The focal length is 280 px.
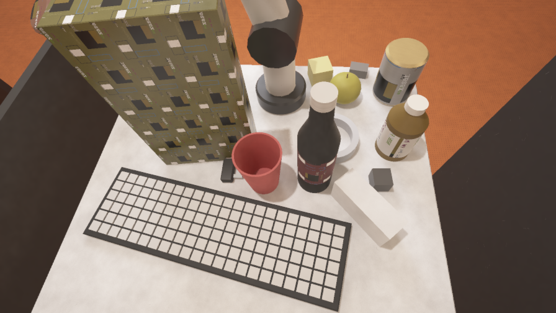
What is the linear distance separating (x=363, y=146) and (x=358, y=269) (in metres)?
0.222

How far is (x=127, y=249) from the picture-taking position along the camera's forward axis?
46.8 cm

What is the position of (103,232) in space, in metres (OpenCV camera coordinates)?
(-0.293, 0.127, 0.466)

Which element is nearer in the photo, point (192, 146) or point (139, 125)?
point (139, 125)

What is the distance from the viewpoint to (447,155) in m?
1.489

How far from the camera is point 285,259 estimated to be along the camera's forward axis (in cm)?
42.7

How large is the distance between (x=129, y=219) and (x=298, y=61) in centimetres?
164.4

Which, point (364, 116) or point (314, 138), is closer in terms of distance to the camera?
point (314, 138)

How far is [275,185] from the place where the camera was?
1.583 feet

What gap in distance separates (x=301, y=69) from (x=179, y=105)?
1.103 feet

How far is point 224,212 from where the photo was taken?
0.469m

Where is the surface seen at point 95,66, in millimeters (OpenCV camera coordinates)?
(-209, -102, 318)

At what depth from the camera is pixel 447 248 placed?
944 mm

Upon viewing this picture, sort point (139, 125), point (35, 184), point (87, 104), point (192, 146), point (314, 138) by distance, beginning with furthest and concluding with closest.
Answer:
point (87, 104) > point (35, 184) > point (192, 146) > point (139, 125) > point (314, 138)

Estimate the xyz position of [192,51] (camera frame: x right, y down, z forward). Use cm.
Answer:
(-9.4, -11.5, 30.7)

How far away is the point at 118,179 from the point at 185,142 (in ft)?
0.522

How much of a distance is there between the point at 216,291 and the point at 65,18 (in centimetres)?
39.3

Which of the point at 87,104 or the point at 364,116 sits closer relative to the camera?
the point at 364,116

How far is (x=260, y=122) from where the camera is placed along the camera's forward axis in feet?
1.877

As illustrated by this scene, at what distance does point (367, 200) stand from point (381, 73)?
0.254 m

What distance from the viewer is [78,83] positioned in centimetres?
64.1

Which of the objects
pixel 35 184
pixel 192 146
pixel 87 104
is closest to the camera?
pixel 192 146

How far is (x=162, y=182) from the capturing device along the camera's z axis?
1.651 ft
